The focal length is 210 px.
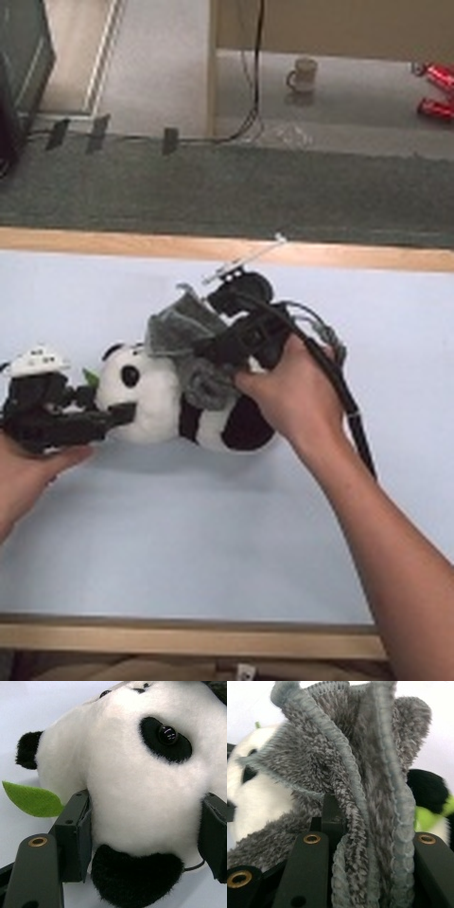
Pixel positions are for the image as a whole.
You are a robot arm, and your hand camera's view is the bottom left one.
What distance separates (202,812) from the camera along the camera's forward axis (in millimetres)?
86

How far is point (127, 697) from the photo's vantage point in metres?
0.10

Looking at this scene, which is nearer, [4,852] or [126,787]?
[126,787]

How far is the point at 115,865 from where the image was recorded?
0.323 ft

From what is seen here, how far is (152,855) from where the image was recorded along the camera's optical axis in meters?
0.10

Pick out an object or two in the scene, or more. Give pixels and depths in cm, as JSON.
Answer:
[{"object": "green felt leaf", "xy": [32, 798], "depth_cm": 11.6}, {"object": "panda", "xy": [147, 776], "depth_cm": 9.6}]

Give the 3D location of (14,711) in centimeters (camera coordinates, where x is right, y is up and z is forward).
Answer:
(-10.3, 8.7, 22.1)

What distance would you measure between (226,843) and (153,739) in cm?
5.8

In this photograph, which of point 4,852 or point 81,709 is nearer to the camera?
point 81,709

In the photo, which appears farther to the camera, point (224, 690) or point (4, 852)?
point (4, 852)

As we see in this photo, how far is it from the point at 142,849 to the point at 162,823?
1.7 cm

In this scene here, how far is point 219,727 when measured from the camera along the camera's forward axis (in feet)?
0.34

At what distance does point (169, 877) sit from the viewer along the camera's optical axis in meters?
0.10

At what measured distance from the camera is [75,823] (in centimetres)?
7.1

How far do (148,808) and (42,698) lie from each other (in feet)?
0.71

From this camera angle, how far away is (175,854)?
90mm

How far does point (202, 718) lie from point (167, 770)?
0.115 ft

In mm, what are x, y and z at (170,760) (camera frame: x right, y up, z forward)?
(28, 17, 100)
